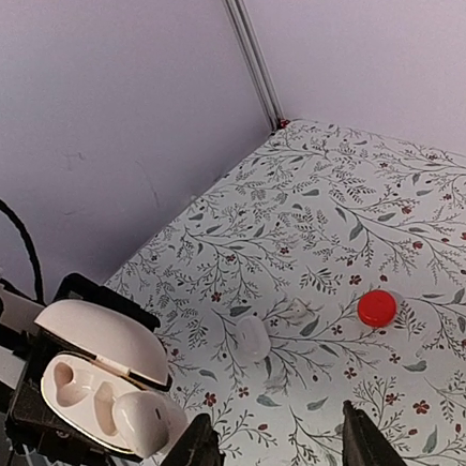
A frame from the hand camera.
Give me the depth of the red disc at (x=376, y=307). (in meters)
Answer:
0.431 m
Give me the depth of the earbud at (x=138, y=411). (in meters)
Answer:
0.080 m
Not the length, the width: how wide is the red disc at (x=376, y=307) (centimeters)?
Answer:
4.8 cm
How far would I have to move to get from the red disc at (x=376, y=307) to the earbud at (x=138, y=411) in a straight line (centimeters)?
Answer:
38.8 cm
